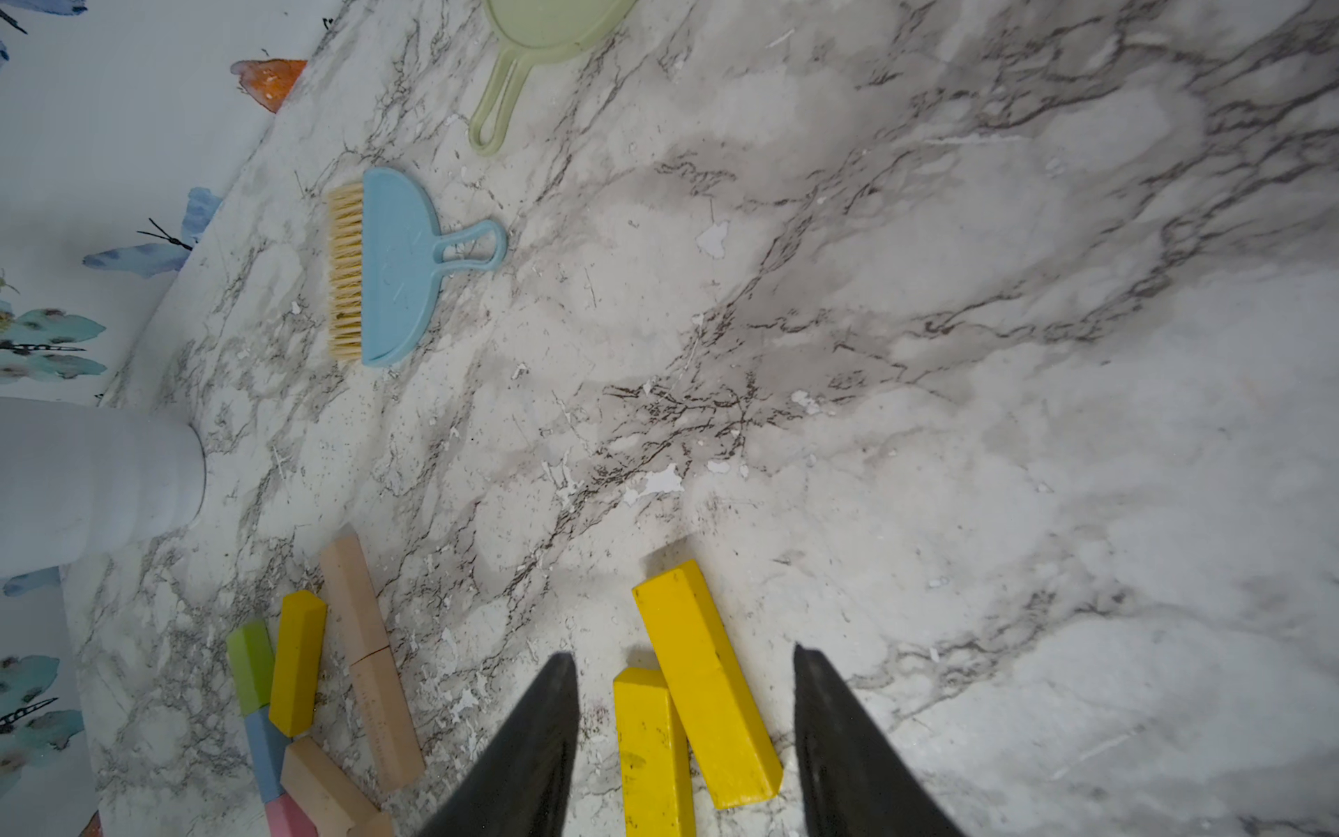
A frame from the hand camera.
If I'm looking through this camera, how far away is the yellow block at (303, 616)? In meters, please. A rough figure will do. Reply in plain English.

The camera is 0.33 m from the yellow block at (303, 616).

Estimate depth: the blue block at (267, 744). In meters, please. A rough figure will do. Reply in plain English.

Its depth is about 0.35 m.

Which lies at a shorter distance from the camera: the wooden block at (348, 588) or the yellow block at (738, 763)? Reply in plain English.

The yellow block is closest.

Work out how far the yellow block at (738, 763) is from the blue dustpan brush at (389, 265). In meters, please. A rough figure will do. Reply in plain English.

Around 0.33 m, point to point.

